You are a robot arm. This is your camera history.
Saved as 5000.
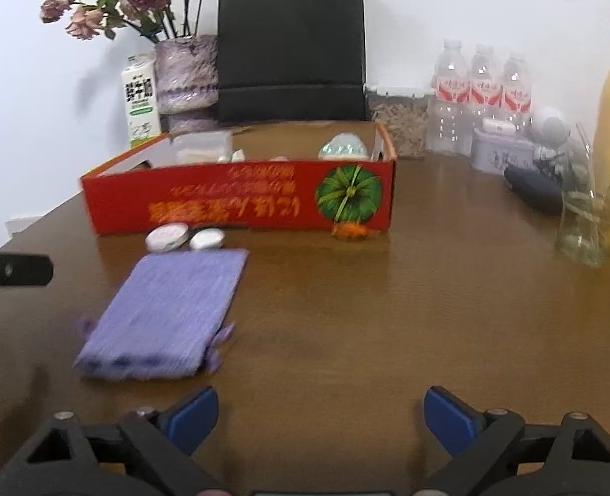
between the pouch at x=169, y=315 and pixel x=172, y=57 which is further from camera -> pixel x=172, y=57
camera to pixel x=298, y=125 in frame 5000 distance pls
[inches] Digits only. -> 20.0
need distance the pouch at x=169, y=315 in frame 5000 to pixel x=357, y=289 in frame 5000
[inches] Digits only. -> 5.1
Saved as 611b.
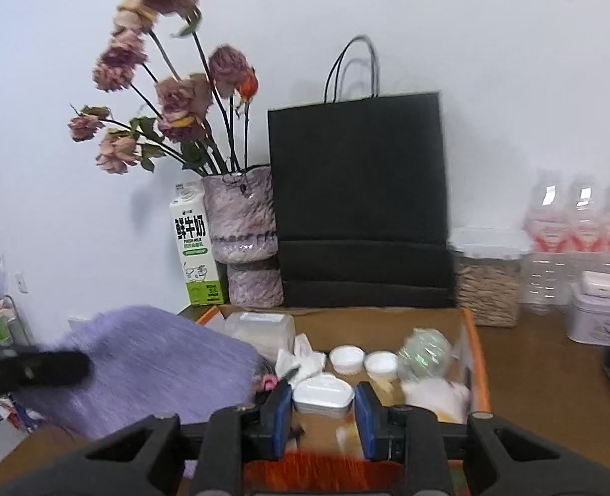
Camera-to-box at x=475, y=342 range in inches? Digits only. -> 12.6
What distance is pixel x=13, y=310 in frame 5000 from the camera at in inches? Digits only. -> 10.1
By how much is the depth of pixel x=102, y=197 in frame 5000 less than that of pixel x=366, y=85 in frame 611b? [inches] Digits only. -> 7.6
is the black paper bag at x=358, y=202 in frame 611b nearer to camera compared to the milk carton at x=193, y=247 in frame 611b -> yes
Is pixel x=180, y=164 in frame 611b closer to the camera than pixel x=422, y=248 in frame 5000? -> no
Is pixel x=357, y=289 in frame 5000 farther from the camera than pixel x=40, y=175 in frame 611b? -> no
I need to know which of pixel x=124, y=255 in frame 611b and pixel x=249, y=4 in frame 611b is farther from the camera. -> pixel x=124, y=255 in frame 611b
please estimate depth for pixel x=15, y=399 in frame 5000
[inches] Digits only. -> 6.6
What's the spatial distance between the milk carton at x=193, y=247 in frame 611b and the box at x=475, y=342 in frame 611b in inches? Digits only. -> 19.5
